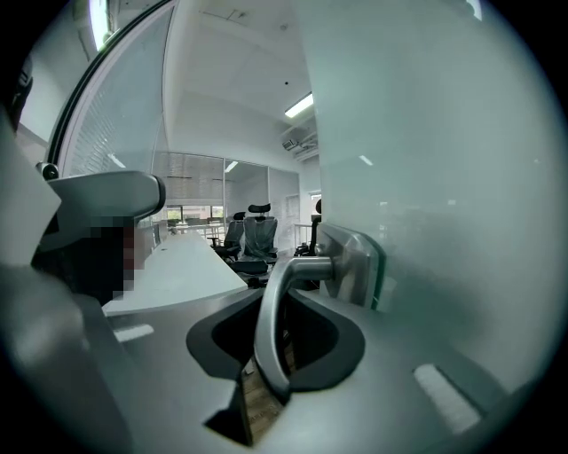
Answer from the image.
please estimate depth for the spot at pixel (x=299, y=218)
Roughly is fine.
459 cm.

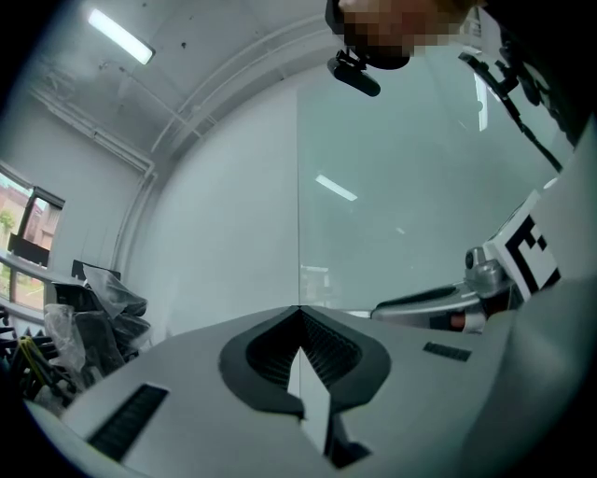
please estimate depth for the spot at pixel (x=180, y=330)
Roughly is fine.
62 cm.

